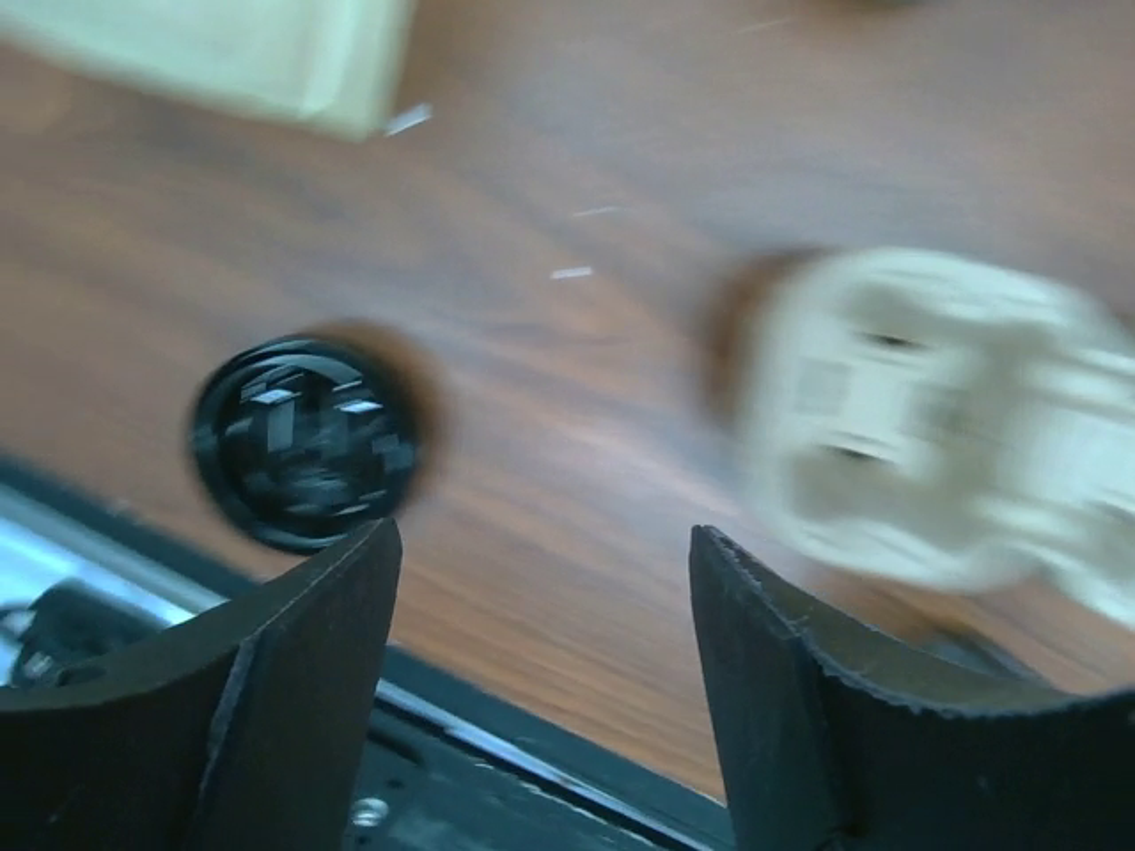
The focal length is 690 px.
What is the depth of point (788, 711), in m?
0.082
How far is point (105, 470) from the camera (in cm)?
32.0
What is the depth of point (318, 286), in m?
0.293
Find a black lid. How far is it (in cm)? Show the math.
Location: (305, 424)
Edge pixels: (208, 488), (405, 389)
Size in the image = sqrt((405 - 208)^2 + (488 - 389)^2) = 220 px
Real size: about 9.4 cm
Distance = focal length * real size / size in the image = 690 * 9.4 / 220 = 29.5 cm
